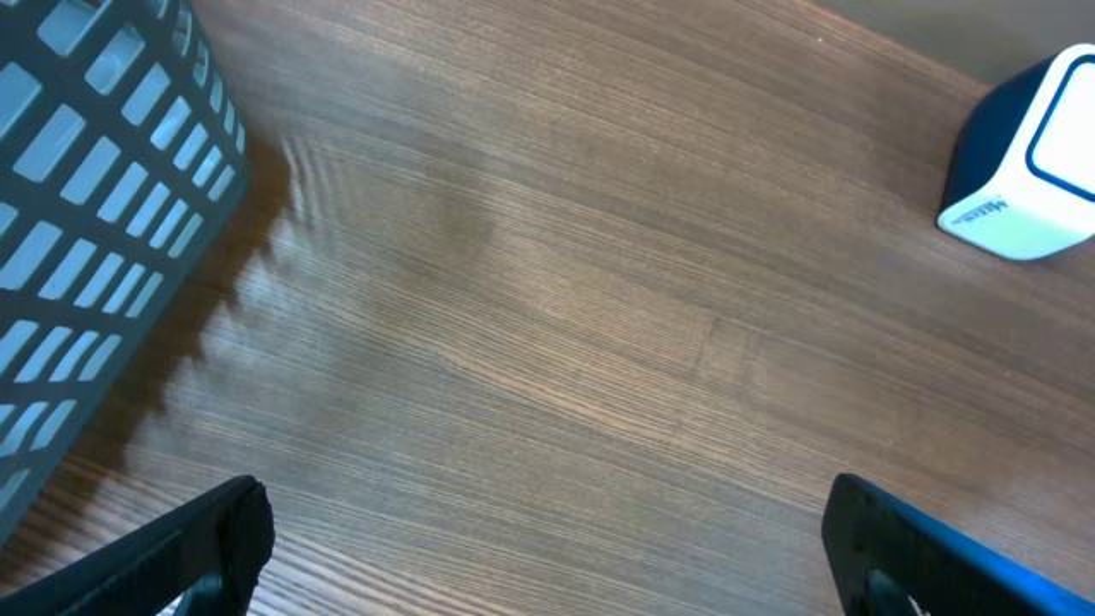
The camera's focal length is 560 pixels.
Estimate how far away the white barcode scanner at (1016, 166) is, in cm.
40.4
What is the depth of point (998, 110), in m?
0.400
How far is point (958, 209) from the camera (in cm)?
40.5
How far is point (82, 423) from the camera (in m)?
0.300
